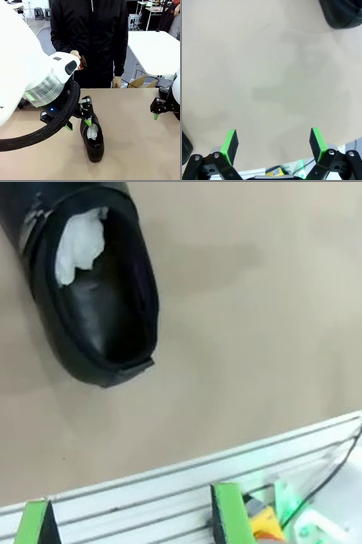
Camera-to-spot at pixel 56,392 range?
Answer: around 377 mm
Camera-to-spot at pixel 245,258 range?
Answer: around 445 mm
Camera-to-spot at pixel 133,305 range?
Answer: around 321 mm
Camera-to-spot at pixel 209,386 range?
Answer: around 439 mm
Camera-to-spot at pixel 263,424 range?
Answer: around 471 mm
